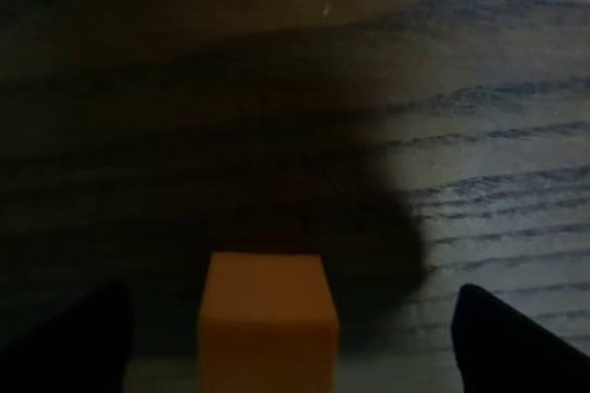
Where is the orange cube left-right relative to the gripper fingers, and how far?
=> 3 mm to the left
